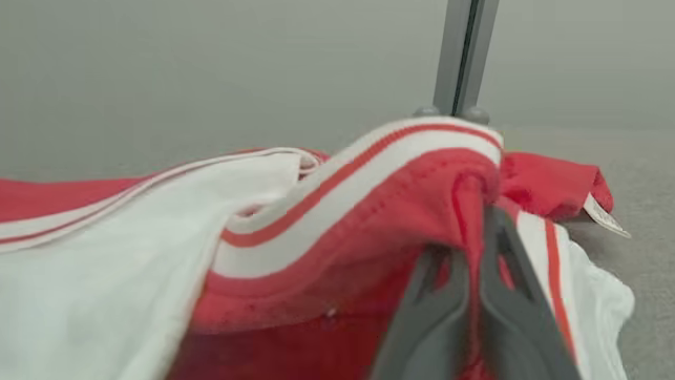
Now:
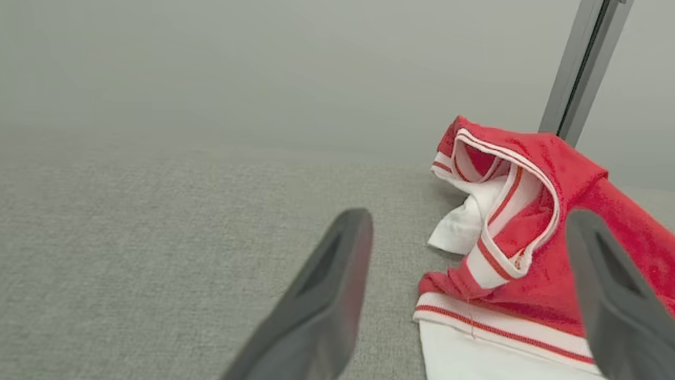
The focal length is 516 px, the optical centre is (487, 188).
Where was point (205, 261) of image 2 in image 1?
out of view
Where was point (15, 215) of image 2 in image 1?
out of view
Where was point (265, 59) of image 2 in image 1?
[115, 31]
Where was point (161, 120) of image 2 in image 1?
[11, 112]
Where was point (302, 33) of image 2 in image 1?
out of view
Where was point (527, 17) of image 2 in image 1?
out of view
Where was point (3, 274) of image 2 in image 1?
out of view
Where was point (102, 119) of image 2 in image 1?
out of view
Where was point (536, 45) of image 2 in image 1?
out of view
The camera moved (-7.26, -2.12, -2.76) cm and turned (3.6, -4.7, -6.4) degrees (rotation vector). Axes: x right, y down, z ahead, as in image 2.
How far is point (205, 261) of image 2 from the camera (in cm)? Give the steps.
Match in image 1: out of view, so can't triangulate
Estimated depth: about 26.3 cm
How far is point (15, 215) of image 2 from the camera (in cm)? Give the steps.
Match in image 1: out of view, so can't triangulate
Estimated depth: about 26.4 cm
